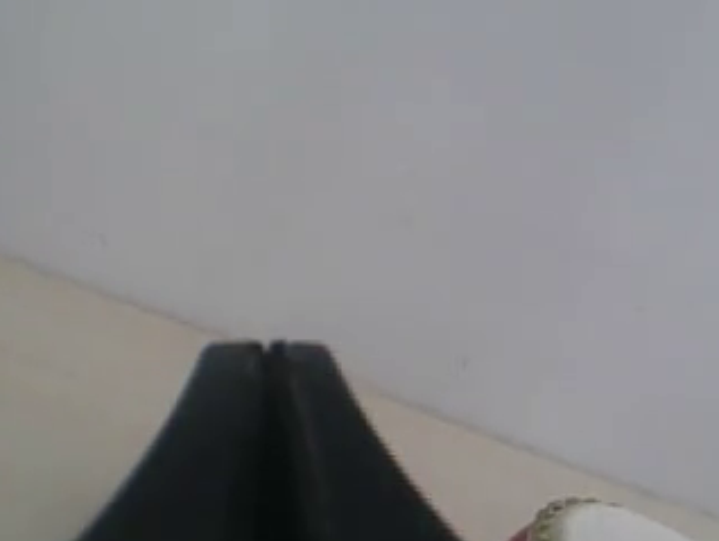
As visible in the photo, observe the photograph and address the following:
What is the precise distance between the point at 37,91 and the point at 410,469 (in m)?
0.332

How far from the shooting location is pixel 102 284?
742 millimetres

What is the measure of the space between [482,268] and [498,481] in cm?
13.6

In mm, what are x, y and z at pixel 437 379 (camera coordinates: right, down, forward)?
(53, 73, 788)

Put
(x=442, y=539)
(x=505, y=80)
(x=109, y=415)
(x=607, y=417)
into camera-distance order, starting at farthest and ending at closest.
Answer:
(x=607, y=417), (x=505, y=80), (x=109, y=415), (x=442, y=539)

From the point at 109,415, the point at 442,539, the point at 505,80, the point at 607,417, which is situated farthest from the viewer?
the point at 607,417

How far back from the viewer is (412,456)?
73.5 centimetres

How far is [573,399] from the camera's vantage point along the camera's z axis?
80.0 centimetres

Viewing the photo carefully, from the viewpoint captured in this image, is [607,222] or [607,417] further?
[607,417]

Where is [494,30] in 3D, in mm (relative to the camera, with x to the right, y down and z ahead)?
(83, -146, 677)

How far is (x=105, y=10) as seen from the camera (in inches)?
25.88

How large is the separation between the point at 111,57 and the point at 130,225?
4.53 inches

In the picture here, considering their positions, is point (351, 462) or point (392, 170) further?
point (392, 170)

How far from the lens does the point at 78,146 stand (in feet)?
2.287

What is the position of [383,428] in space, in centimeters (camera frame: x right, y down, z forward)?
(1.5, 10.1, 74.7)

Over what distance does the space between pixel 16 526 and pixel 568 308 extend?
395mm

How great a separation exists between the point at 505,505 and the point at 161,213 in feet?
0.930

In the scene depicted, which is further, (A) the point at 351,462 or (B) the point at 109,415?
(B) the point at 109,415

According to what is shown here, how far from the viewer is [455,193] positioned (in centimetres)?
72.6

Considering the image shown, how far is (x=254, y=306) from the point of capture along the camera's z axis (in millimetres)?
756

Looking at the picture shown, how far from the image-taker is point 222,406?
0.329ft

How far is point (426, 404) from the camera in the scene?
795 mm

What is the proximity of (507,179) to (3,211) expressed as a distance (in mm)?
329
